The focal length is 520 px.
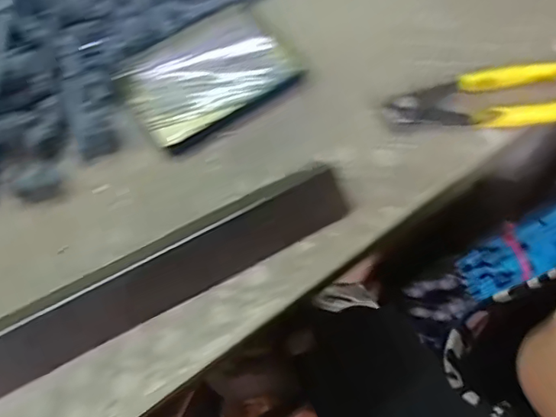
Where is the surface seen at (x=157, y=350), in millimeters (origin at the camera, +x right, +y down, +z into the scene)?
(-75, 89, 311)

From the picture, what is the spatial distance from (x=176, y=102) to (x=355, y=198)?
0.507 feet

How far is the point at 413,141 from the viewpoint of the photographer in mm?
387

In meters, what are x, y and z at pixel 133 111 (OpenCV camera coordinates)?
(-0.109, -0.071, 0.395)

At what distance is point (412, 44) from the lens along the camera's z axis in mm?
438

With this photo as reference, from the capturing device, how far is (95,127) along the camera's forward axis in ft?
1.26

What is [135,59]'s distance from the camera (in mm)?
412

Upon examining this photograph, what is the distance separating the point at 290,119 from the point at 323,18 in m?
0.10

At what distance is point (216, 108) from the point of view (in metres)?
0.41

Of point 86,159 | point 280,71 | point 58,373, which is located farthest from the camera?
point 280,71

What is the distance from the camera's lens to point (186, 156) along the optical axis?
0.39 meters

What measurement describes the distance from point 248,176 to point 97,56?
0.490 feet

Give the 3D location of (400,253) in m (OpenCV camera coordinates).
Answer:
(0.226, 0.087, 0.988)

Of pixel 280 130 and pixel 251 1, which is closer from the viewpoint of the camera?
pixel 280 130

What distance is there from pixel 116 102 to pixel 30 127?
6.4cm

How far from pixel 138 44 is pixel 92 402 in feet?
0.89

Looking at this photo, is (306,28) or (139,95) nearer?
(139,95)

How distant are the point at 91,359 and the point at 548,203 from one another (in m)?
0.82

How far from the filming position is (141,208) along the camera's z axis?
0.37 meters

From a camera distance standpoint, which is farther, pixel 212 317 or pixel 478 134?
pixel 478 134

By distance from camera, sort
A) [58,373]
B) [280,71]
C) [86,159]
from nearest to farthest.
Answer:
[58,373], [86,159], [280,71]

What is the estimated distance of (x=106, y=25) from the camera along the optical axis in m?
0.41

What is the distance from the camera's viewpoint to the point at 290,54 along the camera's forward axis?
1.405 ft
